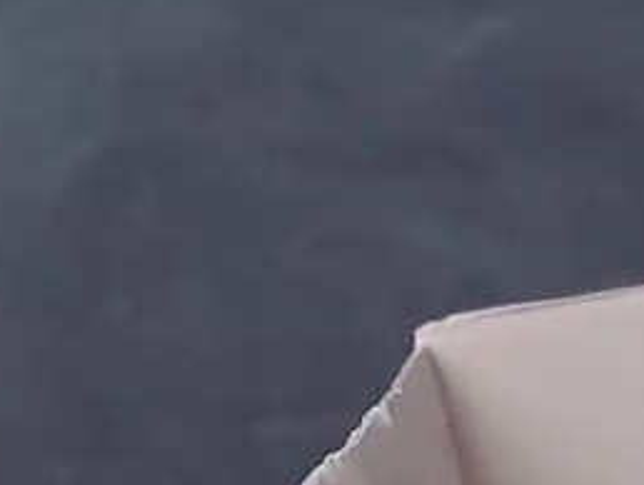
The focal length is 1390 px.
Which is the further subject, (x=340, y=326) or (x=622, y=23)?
(x=622, y=23)

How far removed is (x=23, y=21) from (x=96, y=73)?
5.1 cm

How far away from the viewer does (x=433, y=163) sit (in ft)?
1.559

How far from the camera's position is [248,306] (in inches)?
16.35

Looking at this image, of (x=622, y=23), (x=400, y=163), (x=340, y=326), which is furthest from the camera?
(x=622, y=23)

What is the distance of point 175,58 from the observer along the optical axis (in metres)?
0.515

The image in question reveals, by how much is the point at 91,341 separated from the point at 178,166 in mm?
86

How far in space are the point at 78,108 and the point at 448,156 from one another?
13.3 centimetres

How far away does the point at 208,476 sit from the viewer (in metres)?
0.366

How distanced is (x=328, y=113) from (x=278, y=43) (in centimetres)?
4.9

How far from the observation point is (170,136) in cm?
47.7

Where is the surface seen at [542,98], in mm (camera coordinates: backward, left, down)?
(-510, -82, -55)

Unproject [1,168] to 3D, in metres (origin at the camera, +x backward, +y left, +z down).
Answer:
(-0.459, 0.109, -0.027)

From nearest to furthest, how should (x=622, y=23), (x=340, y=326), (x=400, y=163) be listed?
(x=340, y=326), (x=400, y=163), (x=622, y=23)

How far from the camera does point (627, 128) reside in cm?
50.0

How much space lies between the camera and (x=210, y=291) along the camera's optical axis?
42.0cm

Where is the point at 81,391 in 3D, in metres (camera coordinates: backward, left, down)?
(-0.386, 0.069, 0.041)

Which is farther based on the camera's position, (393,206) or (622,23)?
(622,23)

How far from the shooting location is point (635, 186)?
474 millimetres

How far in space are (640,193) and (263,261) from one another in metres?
0.137

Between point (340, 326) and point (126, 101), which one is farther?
point (126, 101)

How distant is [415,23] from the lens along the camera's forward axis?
1.784ft
